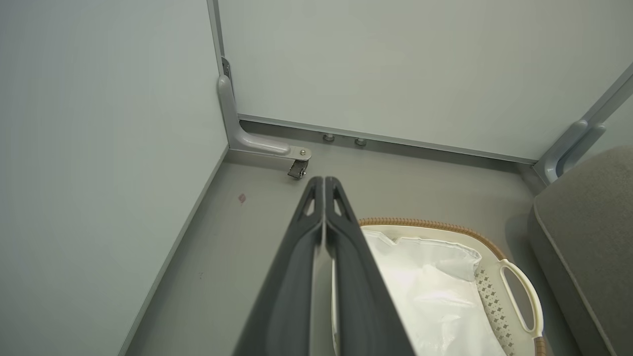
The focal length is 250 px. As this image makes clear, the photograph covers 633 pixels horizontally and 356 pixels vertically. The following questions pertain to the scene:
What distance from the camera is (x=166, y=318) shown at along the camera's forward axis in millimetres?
419

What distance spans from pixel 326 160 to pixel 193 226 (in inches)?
15.41

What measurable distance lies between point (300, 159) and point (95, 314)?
45.9cm

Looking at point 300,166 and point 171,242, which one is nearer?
point 171,242

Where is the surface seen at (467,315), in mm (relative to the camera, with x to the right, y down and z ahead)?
(256, 233, 408)

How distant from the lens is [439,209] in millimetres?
648

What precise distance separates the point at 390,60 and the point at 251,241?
51.5 cm

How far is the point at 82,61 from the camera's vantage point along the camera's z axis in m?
0.202

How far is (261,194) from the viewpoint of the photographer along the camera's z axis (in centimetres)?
61.7

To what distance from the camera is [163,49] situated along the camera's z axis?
30.7 cm

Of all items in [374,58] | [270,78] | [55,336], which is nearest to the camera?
[55,336]

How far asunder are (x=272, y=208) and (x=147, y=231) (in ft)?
0.938

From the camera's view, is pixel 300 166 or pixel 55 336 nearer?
pixel 55 336

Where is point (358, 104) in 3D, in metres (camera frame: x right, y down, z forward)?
(0.112, -0.196, 0.642)

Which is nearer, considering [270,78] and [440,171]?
[270,78]

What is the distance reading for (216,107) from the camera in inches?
19.79

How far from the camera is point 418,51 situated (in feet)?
1.756

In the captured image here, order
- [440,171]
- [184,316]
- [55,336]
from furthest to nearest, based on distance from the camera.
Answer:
[440,171], [184,316], [55,336]

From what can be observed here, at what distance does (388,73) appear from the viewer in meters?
0.577

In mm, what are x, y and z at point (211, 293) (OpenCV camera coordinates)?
(-194, 215, 454)

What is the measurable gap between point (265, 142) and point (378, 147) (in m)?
0.379

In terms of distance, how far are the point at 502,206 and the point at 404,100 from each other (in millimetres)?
418

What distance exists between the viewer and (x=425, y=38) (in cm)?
51.6
